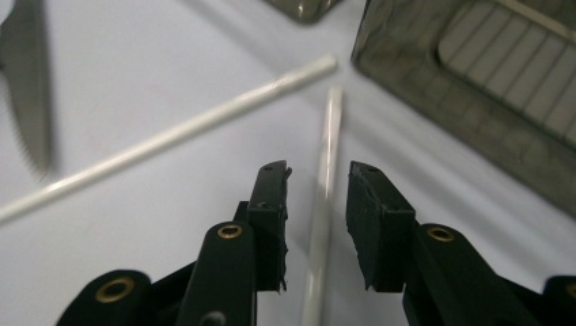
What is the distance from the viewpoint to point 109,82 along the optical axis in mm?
145

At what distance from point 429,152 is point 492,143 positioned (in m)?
0.025

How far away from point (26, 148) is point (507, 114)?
0.206 meters

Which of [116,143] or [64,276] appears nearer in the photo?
[64,276]

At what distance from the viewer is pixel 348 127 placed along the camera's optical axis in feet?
0.449

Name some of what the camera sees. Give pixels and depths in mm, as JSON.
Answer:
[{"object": "white stick", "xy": [324, 204], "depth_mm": 124}]

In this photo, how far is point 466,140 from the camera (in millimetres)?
132

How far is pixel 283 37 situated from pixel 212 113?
0.057 meters

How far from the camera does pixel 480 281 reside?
5.4cm

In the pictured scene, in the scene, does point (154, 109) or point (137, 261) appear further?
point (154, 109)

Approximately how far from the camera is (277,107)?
0.460 ft

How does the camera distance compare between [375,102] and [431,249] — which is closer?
[431,249]

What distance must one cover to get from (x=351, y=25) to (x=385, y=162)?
0.080 metres

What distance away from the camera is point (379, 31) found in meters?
0.122

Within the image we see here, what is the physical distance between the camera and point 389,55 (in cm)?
12.7

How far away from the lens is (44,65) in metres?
0.146

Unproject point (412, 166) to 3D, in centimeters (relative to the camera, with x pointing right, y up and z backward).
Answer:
(5.5, -0.1, -13.0)

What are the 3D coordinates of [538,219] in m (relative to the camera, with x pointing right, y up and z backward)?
(0.105, -0.023, -0.122)
